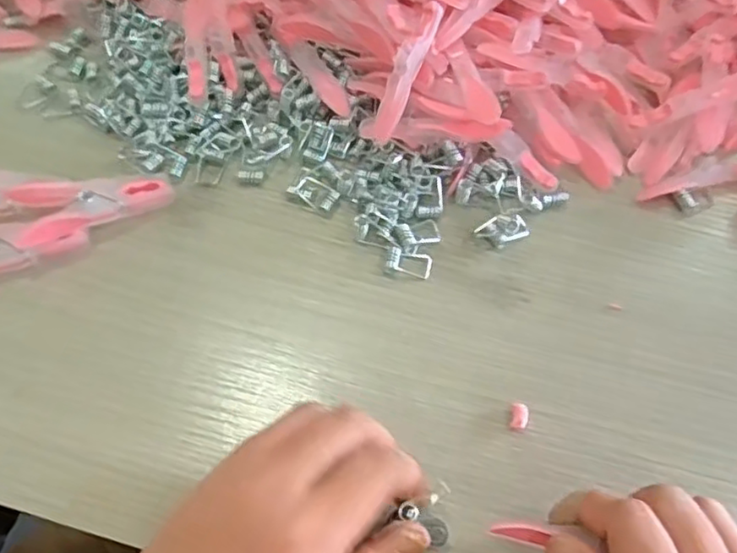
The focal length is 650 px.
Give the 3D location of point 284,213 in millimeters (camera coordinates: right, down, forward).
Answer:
(-45, -34, 348)

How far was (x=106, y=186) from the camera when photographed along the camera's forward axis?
0.337m

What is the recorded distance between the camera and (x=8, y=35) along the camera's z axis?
1.359ft

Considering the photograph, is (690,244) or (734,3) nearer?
(690,244)

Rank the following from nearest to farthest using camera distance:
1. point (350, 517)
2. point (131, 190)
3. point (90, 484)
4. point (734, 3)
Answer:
point (350, 517) → point (90, 484) → point (131, 190) → point (734, 3)

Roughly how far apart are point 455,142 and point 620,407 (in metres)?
0.160

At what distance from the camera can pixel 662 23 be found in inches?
16.17

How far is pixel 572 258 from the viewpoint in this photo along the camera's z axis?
0.336m

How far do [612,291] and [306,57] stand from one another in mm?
217

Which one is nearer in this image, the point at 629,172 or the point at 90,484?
the point at 90,484

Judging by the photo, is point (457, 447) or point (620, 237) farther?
point (620, 237)

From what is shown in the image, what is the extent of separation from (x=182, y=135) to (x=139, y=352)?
5.13 inches

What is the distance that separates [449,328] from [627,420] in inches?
3.59

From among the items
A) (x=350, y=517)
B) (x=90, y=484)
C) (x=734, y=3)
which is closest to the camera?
(x=350, y=517)

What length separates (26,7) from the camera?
41.6 cm

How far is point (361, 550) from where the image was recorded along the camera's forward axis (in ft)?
0.764

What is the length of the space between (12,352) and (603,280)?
292 millimetres

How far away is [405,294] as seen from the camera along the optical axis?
326mm

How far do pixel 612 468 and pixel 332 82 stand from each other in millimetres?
252

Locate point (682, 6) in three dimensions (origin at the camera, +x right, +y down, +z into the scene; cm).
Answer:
(20.1, -17.3, 41.4)

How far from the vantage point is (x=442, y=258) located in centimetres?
33.7

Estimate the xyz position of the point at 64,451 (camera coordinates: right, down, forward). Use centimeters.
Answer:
(-13.5, 7.8, 28.7)

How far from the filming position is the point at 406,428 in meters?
0.292
